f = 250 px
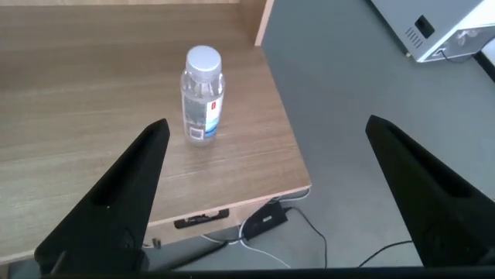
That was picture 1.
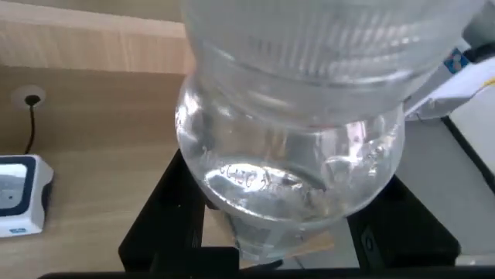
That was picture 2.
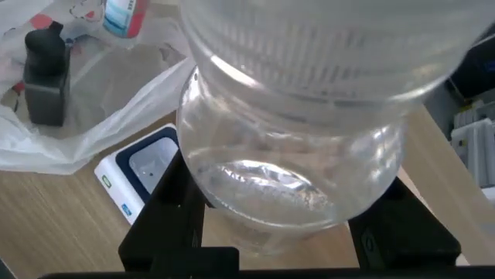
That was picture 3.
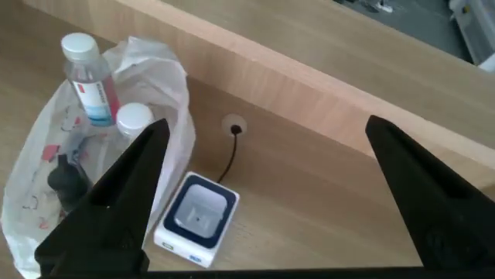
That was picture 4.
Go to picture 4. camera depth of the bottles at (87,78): 35.7 centimetres.
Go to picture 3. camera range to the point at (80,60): 38.7 centimetres.
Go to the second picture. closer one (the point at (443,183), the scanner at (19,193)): The scanner at (19,193).
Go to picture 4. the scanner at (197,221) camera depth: 37.8 centimetres.
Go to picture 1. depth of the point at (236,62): 54.2 centimetres.
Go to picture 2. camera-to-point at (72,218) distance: 42.0 centimetres.
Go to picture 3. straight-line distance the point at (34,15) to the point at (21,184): 21.0 centimetres.
